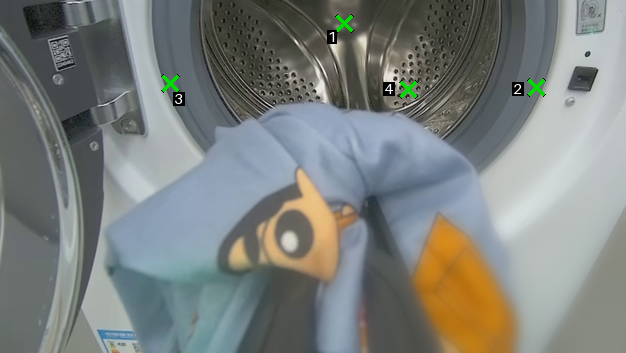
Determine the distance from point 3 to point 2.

Close to 30.2 cm.

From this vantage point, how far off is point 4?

The camera is 60.4 cm from point 4.

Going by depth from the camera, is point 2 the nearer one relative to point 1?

yes

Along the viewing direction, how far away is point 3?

Close to 29.7 cm.

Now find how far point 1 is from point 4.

15.2 cm or so.

